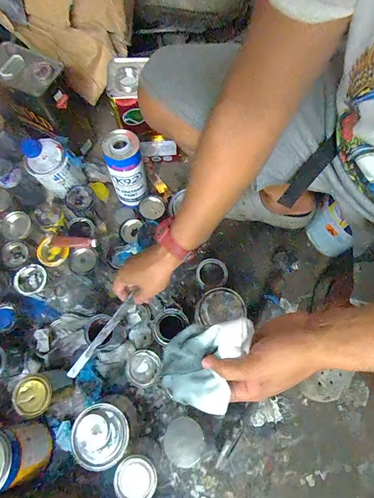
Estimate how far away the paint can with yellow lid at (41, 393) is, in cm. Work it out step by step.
Endpoints: (17, 414), (63, 370)
True size ≈ 13.1 cm
Size in pixels = √((63 - 17)² + (414 - 370)²) = 64 px
Focal length ≈ 290 px
Distance from the camera = focal length × true size / size in pixels = 290 × 13.1 / 64 = 59.4 cm
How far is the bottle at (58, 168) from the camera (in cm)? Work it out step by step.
Endpoints: (24, 139), (76, 186)
True size ≈ 17.8 cm
Size in pixels = √((76 - 24)² + (186 - 139)²) = 70 px
Distance from the camera = focal length × true size / size in pixels = 290 × 17.8 / 70 = 73.7 cm
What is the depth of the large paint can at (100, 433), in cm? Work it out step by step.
Endpoints: (103, 402), (103, 471)
True size ≈ 13.8 cm
Size in pixels = 471 - 402 = 69 px
Distance from the camera = focal length × true size / size in pixels = 290 × 13.8 / 69 = 58.0 cm
